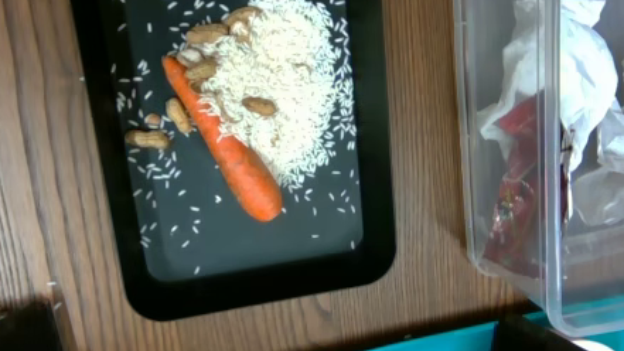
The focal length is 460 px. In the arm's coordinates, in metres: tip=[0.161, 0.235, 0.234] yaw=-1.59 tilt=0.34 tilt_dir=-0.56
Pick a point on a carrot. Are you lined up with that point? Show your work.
Carrot: pixel (252, 184)
Going straight down, the gripper lands at: (213, 163)
Offset right in the image ≈ 0.025 m
Offset up in the image ≈ -0.012 m
Image right, in the arm's axes = (cos(yaw), sin(yaw)) = (cos(-1.59), sin(-1.59)) = (-0.019, -1.000)
Image up, in the arm's axes = (-sin(yaw), cos(yaw)) = (1.000, -0.019)
Move = offset right × image right + offset up × image up = 0.025 × (-0.019, -1.000) + (-0.012) × (1.000, -0.019) = (-0.012, -0.025) m
Target = tip + move = (0.161, 0.235) + (-0.012, -0.025) = (0.149, 0.210) m
Length of the move = √((-0.012)² + (-0.025)²) = 0.028 m
Lined up (within 0.02 m)? 0.028 ≥ 0.02, so no
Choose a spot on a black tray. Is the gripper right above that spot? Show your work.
Black tray: pixel (249, 262)
Going straight down, the gripper lands at: (213, 163)
Offset right in the image ≈ 0.026 m
Offset up in the image ≈ -0.076 m
Image right, in the arm's axes = (cos(yaw), sin(yaw)) = (cos(-1.59), sin(-1.59)) = (-0.019, -1.000)
Image up, in the arm's axes = (-sin(yaw), cos(yaw)) = (1.000, -0.019)
Move = offset right × image right + offset up × image up = 0.026 × (-0.019, -1.000) + (-0.076) × (1.000, -0.019) = (-0.076, -0.025) m
Target = tip + move = (0.161, 0.235) + (-0.076, -0.025) = (0.085, 0.210) m
Length of the move = √((-0.076)² + (-0.025)²) = 0.080 m
Lined up (within 0.02 m)? 0.080 ≥ 0.02, so no
